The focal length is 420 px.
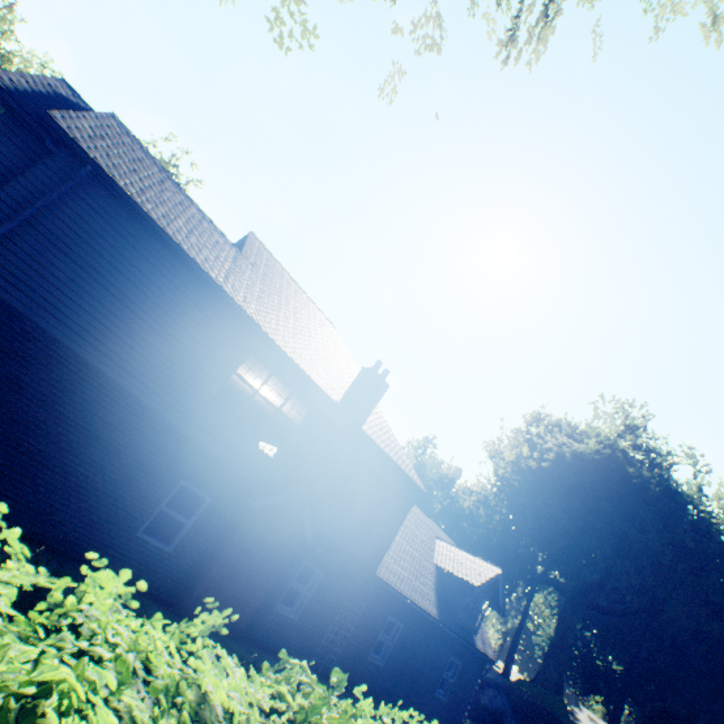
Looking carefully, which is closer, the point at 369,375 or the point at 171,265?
the point at 171,265

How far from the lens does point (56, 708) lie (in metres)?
2.05

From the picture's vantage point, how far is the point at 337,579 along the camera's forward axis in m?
14.6

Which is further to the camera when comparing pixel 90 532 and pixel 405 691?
pixel 405 691

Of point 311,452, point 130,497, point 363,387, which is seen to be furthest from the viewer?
point 363,387

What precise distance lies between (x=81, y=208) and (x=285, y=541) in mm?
10108

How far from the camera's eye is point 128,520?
1064 centimetres

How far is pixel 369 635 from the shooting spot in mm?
15526

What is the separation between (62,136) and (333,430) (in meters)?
9.87

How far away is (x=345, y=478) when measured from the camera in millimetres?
22621

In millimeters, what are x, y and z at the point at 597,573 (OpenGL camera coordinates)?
(25802, -23059, -44471)

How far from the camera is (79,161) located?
972cm

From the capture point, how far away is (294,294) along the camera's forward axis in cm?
1745

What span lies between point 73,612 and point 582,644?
63421 millimetres

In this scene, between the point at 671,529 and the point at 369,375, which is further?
the point at 671,529

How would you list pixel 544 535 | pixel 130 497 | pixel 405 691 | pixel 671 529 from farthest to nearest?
pixel 544 535 > pixel 671 529 > pixel 405 691 > pixel 130 497

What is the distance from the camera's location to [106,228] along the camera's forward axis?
1011 centimetres

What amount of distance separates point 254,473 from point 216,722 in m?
10.3

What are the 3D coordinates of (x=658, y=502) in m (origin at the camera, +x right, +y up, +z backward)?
(29.05, -13.79, -39.55)

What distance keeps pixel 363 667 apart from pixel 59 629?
52.2 feet

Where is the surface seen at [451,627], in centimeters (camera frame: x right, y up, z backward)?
(392, -1155, -1805)

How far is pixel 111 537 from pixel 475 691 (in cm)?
1844

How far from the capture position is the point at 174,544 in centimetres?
1129
